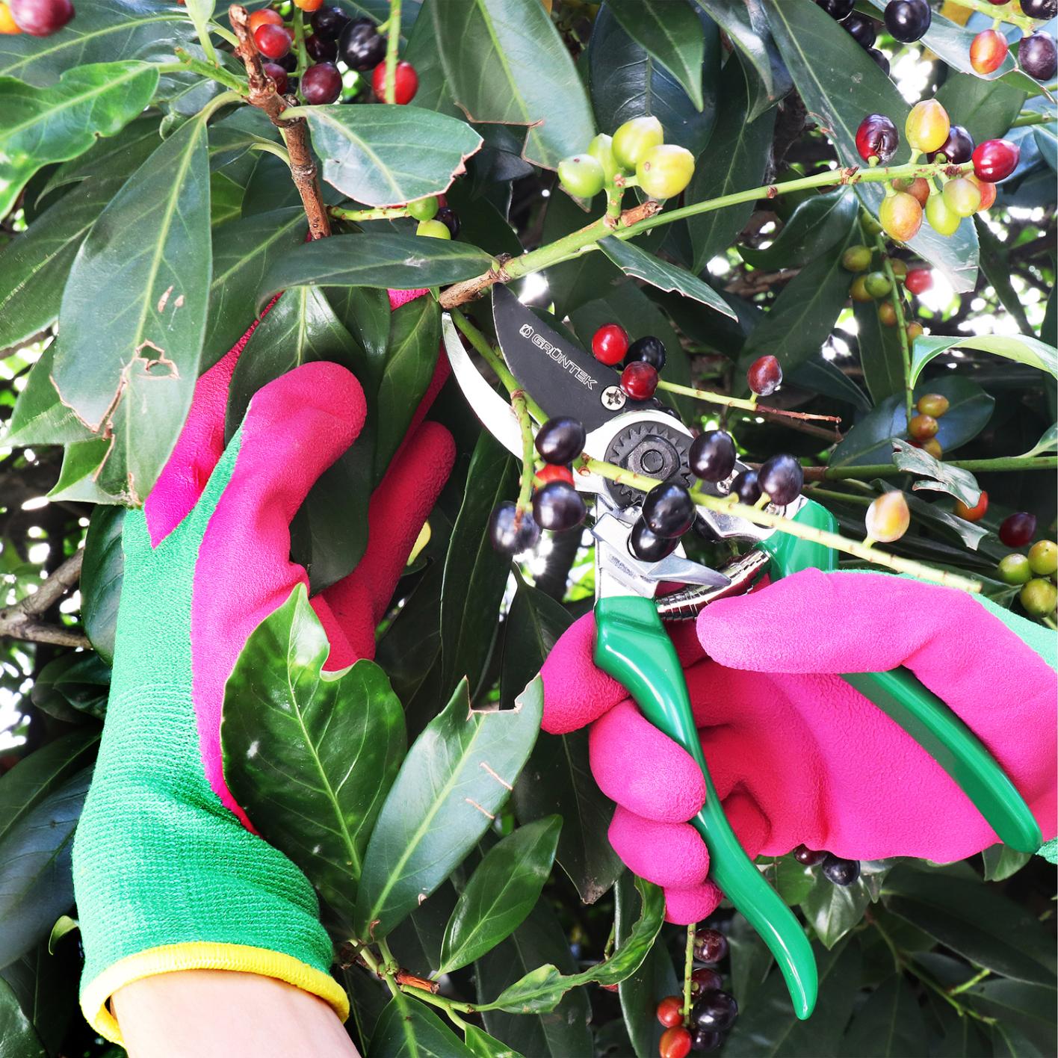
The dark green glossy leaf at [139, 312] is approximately thirty-seven millimetres in width.
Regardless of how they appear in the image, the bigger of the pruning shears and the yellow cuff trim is the pruning shears.
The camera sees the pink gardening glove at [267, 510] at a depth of four hundred forty-four millimetres.
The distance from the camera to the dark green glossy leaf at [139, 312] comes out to four hundred eleven millimetres.
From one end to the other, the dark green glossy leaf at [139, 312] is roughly ninety-eight millimetres.
